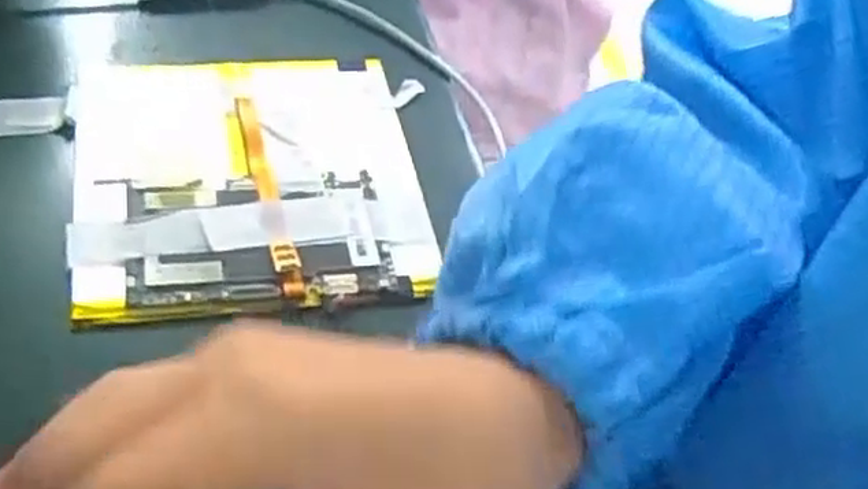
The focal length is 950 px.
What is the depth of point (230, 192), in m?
0.359
